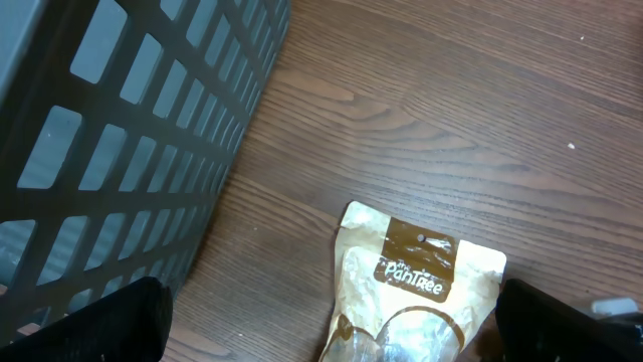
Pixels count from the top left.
(1) In the image from the wrist camera, what shift lines the gripper up on the dark grey slatted basket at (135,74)?
Solution: 0.071 m left and 0.055 m up
(2) Report the distance the dark grey slatted basket lies ahead of the fingertips along the gripper's heading.
Solution: about 0.058 m
(3) What is the lateral distance, with direction, from the gripper tips to the snack pouch?
Solution: 0.088 m right
(4) If the gripper moves 0.2 m in the direction it points, is it still short of the snack pouch, or not?
Solution: no
